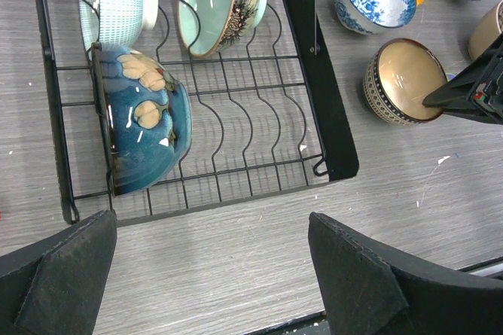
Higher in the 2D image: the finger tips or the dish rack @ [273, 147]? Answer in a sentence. The dish rack @ [273, 147] is higher in the 2D image.
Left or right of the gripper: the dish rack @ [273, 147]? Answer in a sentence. Relative to the gripper, the dish rack @ [273, 147] is on the right.
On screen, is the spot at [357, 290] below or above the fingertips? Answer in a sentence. In the picture, the spot at [357, 290] is below the fingertips.
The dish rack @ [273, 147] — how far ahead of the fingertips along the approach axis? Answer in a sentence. The approach-axis offset between the TCP and the dish rack @ [273, 147] is 18.5 cm.
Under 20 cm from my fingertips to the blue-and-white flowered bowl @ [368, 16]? No
